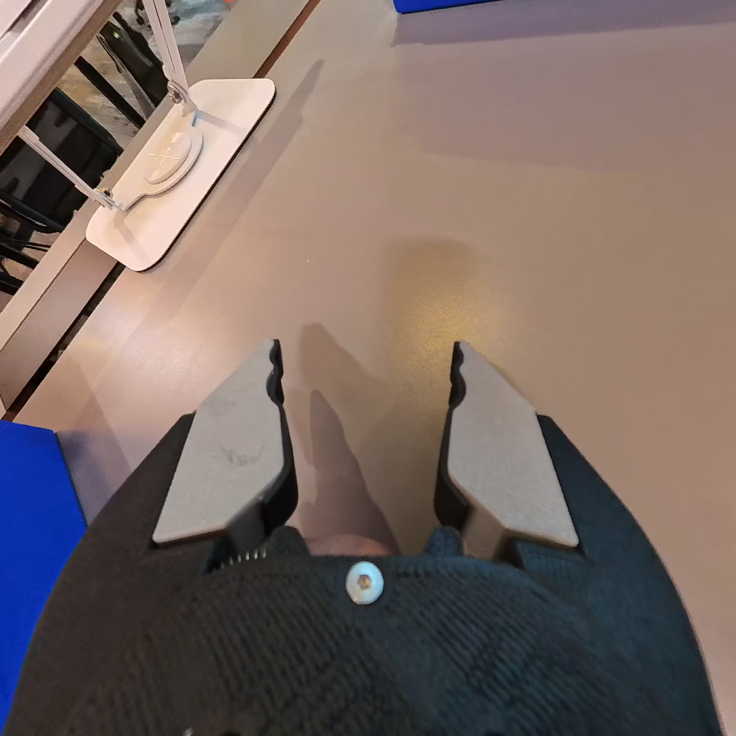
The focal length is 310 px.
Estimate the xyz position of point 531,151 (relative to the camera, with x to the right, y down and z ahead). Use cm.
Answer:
(9.2, -12.1, 17.3)

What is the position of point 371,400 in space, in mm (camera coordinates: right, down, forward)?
(2, 17, 162)

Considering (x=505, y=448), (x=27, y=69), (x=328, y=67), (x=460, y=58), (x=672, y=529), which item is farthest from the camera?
(x=328, y=67)

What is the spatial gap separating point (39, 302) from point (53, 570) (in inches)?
12.54

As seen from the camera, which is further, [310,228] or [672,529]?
[310,228]

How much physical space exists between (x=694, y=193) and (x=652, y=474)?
0.12 meters

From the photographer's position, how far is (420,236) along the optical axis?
0.18 meters

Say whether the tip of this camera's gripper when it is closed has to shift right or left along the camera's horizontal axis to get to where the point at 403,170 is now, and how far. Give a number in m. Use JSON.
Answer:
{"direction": "right", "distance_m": 0.024}

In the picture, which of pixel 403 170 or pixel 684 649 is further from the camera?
pixel 403 170

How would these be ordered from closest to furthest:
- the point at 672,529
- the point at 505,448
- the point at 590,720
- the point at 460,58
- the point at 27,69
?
the point at 590,720 → the point at 505,448 → the point at 672,529 → the point at 27,69 → the point at 460,58

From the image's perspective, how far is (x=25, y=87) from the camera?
0.17m

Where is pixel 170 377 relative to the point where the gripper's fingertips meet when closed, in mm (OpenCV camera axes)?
(-144, 21, 72)

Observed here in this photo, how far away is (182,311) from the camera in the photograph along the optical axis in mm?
244

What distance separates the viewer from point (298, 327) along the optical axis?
7.69 inches

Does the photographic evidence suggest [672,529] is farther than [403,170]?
No

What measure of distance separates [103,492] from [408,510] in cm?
21.5

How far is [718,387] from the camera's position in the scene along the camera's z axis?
0.11 meters

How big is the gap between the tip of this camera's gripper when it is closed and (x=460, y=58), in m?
0.22

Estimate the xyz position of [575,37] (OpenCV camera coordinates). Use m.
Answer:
(0.125, -0.199, 0.186)

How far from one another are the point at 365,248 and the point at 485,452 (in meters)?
0.16

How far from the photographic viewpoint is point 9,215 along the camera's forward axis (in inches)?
52.95

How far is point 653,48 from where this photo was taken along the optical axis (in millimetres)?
165

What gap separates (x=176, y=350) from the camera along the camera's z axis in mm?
231

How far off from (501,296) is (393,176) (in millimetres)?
117

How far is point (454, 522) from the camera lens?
2.86 inches

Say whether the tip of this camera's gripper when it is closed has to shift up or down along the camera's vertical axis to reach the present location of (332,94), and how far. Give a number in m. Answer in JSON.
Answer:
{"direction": "up", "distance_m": 0.217}

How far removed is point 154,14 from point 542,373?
0.40 meters
